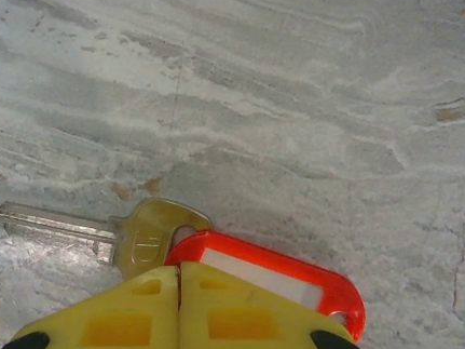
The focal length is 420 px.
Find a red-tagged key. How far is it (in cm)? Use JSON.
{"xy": [311, 285], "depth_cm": 9.6}
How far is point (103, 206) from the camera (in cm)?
10.2
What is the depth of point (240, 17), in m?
0.09
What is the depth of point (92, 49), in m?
0.10
